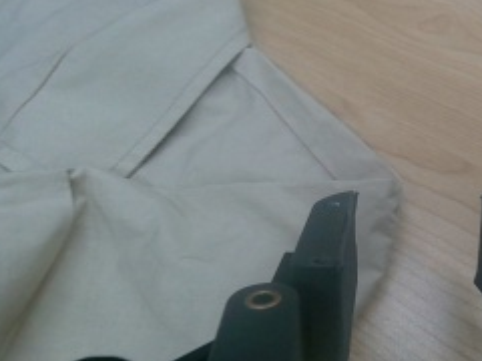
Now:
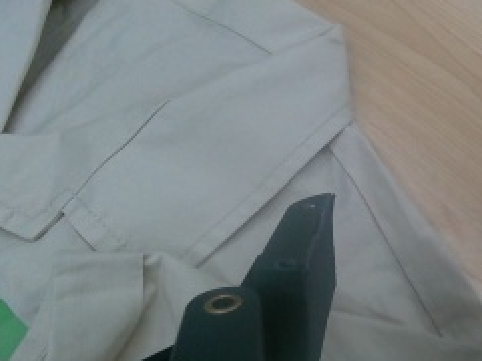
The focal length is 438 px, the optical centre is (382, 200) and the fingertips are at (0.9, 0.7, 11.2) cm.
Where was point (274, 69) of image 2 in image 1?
[166, 7]
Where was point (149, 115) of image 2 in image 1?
[56, 61]
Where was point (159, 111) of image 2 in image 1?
[65, 56]
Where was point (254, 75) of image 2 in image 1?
[148, 14]
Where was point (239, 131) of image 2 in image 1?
[144, 62]
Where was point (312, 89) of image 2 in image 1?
[206, 19]
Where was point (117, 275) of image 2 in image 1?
[46, 190]
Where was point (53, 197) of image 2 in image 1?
out of view
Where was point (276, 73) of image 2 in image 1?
[168, 10]
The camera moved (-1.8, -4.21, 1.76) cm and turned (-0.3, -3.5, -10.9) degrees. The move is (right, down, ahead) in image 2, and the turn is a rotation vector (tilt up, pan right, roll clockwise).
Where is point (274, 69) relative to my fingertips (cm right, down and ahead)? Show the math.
Match in image 1: (166, 7)
Lens distortion: small
Corrected for the turn = (166, 7) rotated by (0.3, 3.5, 10.9) degrees = (237, -25)
Parallax in y = -25 - 69 = -94 px
Pixels from centre = -25 - 200 = -225 px
Depth = (focal length × move down - pixels from centre × move ahead) / parallax = (438 × (-4.21) - (-225) × 1.76) / (-94) = (-1843.98 - (-396)) / (-94) = -1447.98 / (-94) = 15.4 cm
Right of the camera = (x - centre x) × depth / focal length = (274 - 382) × 15.4 / 438 = -3.8 cm
Down from the camera = (y - centre y) × depth / focal length = (69 - 200) × 15.4 / 438 = -4.6 cm
Offset = (right, down, depth) - fingertips = (-3.8, -4.6, 15.4) - (0.9, 0.7, 11.2) = (-4.7, -5.3, 4.2) cm
Between the fingers? no
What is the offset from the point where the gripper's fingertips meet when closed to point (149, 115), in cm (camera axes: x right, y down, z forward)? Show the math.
Match in image 1: (56, 61)
Lens distortion: small
Corrected for the turn = (56, 61) rotated by (0.3, 3.5, 10.9) degrees = (126, 10)
Parallax in y = 10 - 115 = -105 px
Pixels from centre = 10 - 200 = -190 px
Depth = (focal length × move down - pixels from centre × move ahead) / parallax = (438 × (-4.21) - (-190) × 1.76) / (-105) = (-1843.98 - (-334.4)) / (-105) = -1509.58 / (-105) = 14.4 cm
Right of the camera = (x - centre x) × depth / focal length = (149 - 382) × 14.4 / 438 = -7.7 cm
Down from the camera = (y - centre y) × depth / focal length = (115 - 200) × 14.4 / 438 = -2.8 cm
Offset = (right, down, depth) - fingertips = (-7.7, -2.8, 14.4) - (0.9, 0.7, 11.2) = (-8.6, -3.5, 3.2) cm
Between the fingers? no
